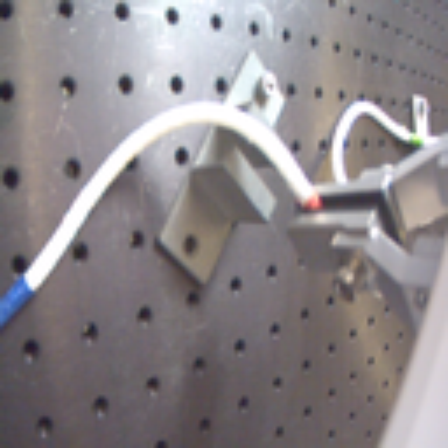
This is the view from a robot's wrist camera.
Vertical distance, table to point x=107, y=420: 0.0 in
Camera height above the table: 5.5 in
